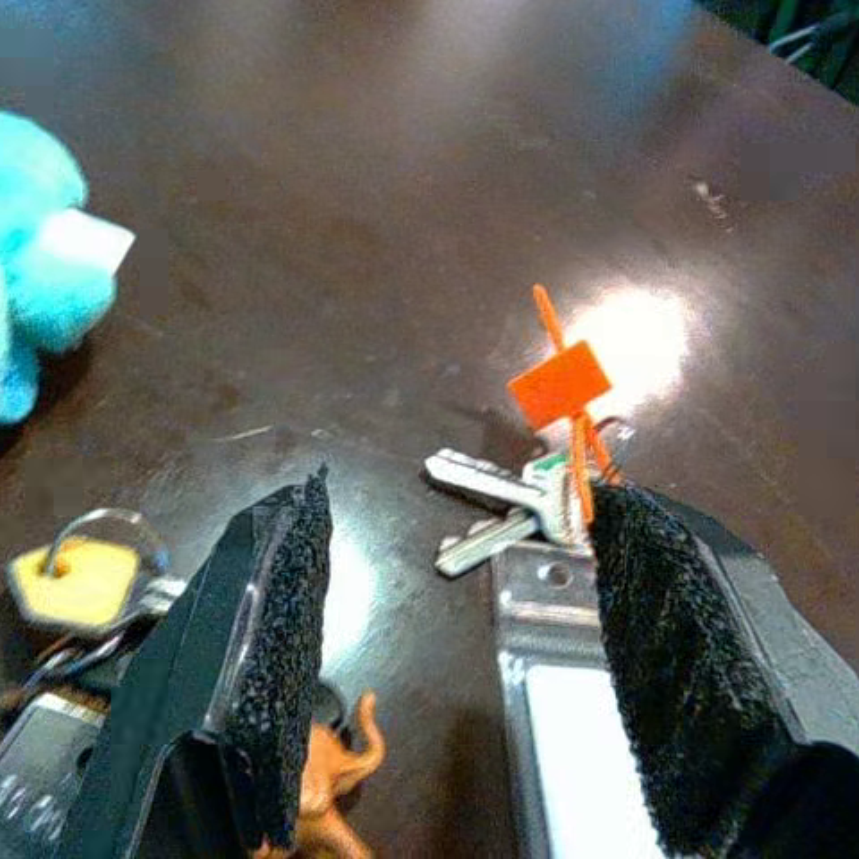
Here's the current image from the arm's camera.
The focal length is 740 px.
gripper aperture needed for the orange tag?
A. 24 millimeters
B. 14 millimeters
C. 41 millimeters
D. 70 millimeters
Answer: B.
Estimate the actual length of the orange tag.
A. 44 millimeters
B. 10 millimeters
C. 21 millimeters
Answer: C.
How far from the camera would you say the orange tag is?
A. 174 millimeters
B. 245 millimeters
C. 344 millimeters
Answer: A.
